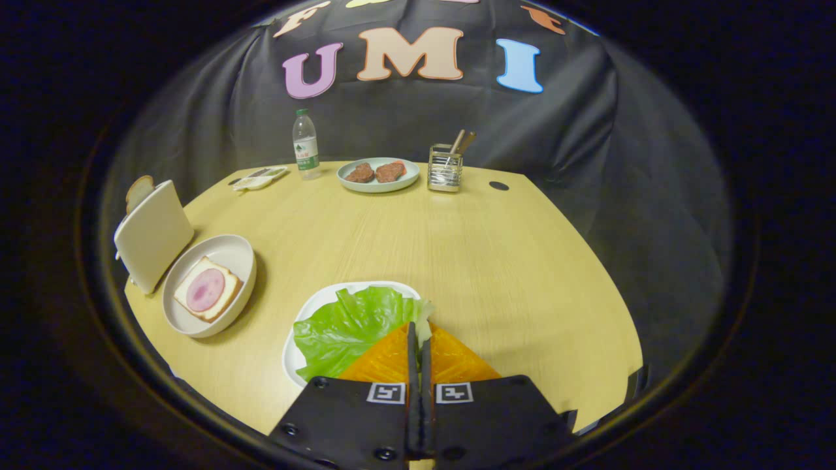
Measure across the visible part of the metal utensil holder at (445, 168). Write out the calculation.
True size ≈ 7.8 cm
Opposite edges: (427, 166), (462, 169)
Apparent size = √((462 − 427)² + (169 − 166)²) = 35 px
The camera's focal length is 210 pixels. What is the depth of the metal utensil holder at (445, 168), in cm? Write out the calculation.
Depth = focal length × true size ÷ apparent size = 210 × 7.8 ÷ 35 = 46.8 cm
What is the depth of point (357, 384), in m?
0.067
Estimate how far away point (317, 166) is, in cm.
52.6
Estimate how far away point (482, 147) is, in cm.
67.9
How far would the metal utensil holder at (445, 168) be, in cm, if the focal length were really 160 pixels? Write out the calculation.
Depth = focal length × true size ÷ apparent size = 160 × 7.8 ÷ 35 = 35.7 cm
